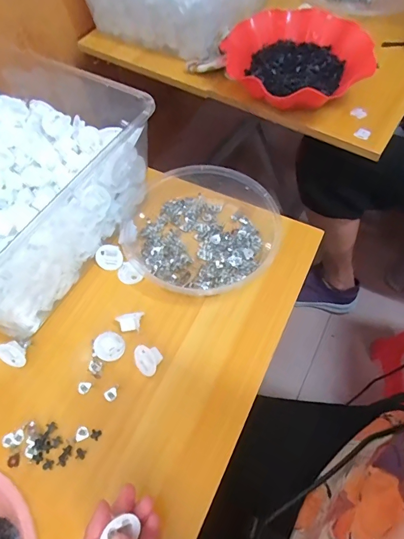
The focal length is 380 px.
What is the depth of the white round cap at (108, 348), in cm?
42.2
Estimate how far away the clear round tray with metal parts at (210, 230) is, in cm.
47.7
